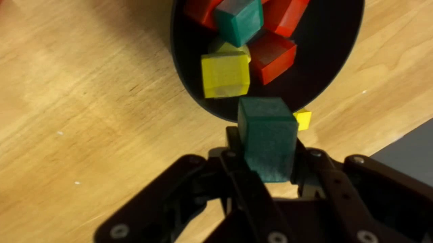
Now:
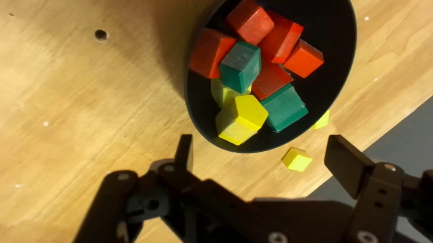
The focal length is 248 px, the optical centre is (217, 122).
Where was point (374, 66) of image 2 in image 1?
[364, 76]
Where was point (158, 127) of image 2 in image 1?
[123, 90]
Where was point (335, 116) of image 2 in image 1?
[318, 124]
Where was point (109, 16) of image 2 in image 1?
out of view
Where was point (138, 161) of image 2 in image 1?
[95, 127]
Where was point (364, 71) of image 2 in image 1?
[353, 79]
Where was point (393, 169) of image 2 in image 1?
on the gripper
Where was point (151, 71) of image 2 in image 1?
[123, 22]
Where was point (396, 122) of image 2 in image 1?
[382, 145]
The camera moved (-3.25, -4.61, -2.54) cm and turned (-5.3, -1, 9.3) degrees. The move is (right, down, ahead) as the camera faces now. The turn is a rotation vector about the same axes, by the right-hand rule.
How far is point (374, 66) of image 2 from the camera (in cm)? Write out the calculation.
Same point in image 1: (364, 76)
Lens distortion: small
Without the rotation = (364, 76) rotated by (5.3, 1, -9.3) degrees = (362, 27)
Shift in y = 27 − 66 = -39 px
Pixels from centre = 27 − 122 = -95 px
Depth = (focal length × move down − pixels from centre × move ahead) / shift = (248 × (-4.61) − (-95) × (-2.54)) / (-39) = (-1143.28 − 241.3) / (-39) = -1384.58 / (-39) = 35.5 cm
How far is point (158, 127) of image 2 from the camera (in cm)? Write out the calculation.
Same point in image 1: (123, 90)
Lens distortion: small
Without the rotation = (123, 90) rotated by (5.3, 1, -9.3) degrees = (121, 82)
Shift in y = 82 − 127 = -45 px
Pixels from centre = 82 − 122 = -40 px
Depth = (focal length × move down − pixels from centre × move ahead) / shift = (248 × (-4.61) − (-40) × (-2.54)) / (-45) = (-1143.28 − 101.6) / (-45) = -1244.88 / (-45) = 27.7 cm
